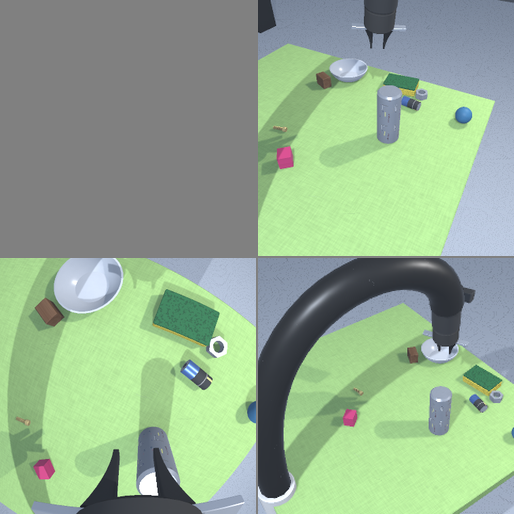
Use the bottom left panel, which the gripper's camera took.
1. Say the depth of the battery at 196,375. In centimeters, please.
27.3 centimeters
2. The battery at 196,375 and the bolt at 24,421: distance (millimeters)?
334 millimeters
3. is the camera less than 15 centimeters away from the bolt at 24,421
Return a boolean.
false
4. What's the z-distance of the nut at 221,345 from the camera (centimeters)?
27.8 centimeters
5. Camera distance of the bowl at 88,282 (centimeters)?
28.3 centimeters
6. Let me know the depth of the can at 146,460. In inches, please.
8.4 inches
